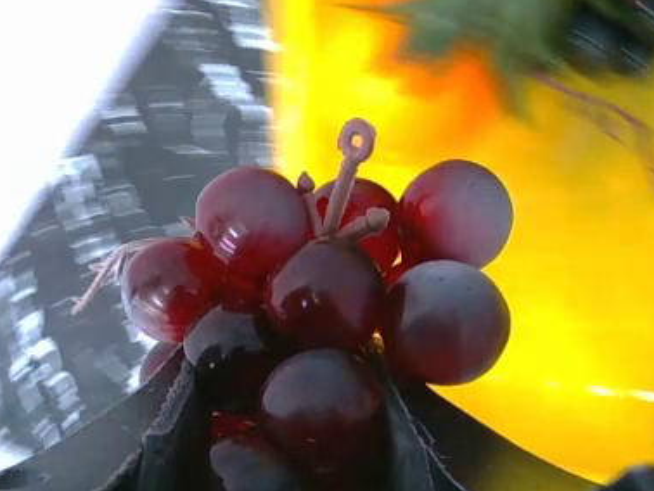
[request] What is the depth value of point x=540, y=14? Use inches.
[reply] 9.1 in
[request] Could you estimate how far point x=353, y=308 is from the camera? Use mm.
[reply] 116 mm
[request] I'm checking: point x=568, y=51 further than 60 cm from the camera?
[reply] no
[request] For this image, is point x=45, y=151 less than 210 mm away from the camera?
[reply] no
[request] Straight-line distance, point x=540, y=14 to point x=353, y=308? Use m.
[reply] 0.159 m
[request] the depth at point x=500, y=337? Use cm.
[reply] 11.9 cm
